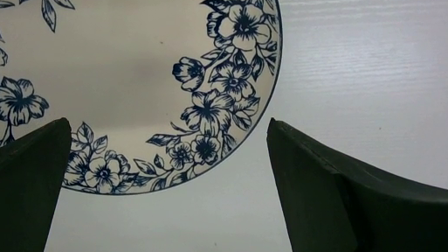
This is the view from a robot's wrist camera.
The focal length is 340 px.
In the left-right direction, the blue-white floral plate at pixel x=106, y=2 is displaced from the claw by 3.9 cm to the left.
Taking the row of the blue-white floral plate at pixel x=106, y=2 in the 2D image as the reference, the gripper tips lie below it.
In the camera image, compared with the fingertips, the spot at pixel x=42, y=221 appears lower.
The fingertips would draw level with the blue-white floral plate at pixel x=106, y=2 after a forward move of 9.2 cm.
